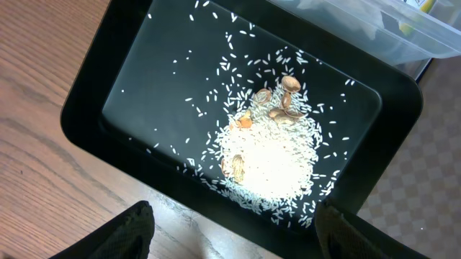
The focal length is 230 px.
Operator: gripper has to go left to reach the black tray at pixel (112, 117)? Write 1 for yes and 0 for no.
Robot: 1
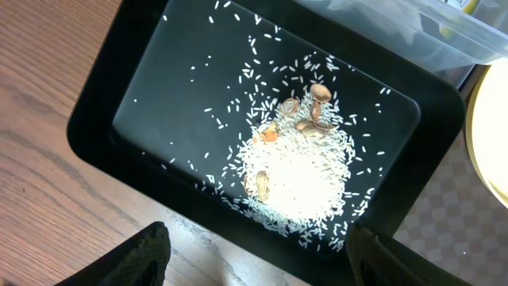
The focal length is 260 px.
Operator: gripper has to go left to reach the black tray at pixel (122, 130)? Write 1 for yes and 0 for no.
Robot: 1
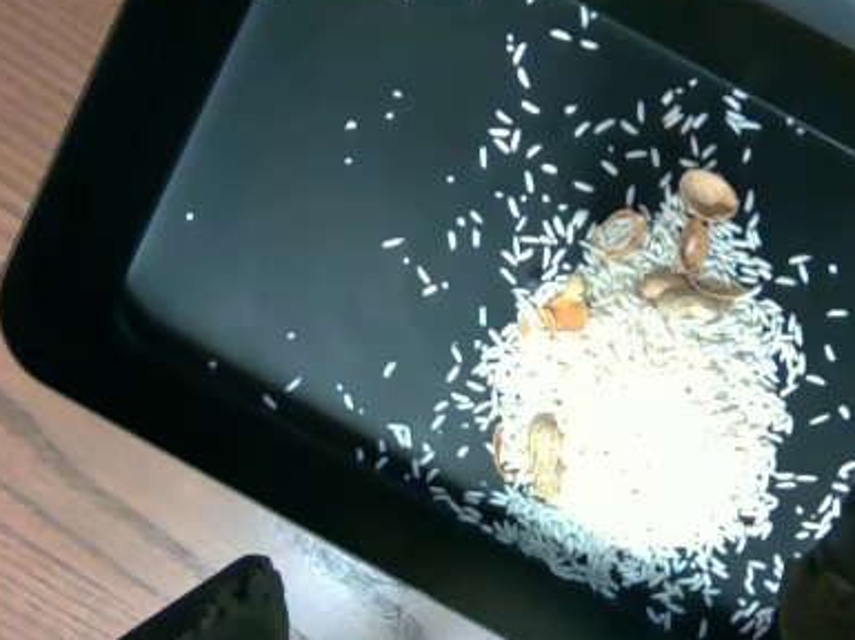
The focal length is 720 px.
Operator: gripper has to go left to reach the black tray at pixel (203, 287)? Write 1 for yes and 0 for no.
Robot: 1
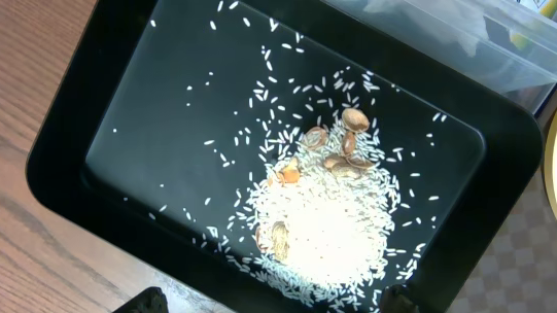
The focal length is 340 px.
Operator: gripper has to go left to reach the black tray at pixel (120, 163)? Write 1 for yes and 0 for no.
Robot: 1
